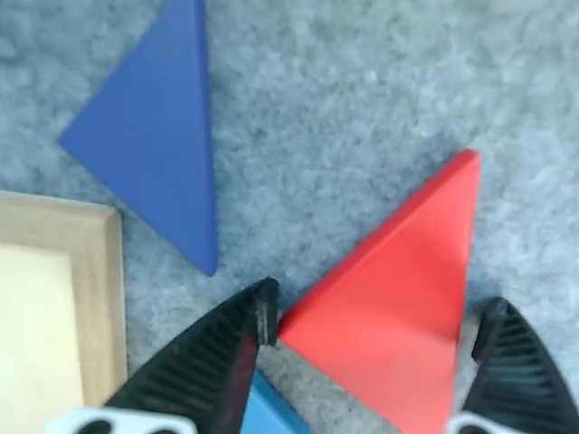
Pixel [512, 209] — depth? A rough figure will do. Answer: 10 centimeters
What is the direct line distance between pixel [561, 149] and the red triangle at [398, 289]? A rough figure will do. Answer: 5 centimeters
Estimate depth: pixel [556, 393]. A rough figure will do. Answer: 8 centimeters
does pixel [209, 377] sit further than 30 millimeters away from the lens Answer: yep
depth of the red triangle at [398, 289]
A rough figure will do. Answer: 10 centimeters
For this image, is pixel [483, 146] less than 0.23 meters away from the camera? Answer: yep
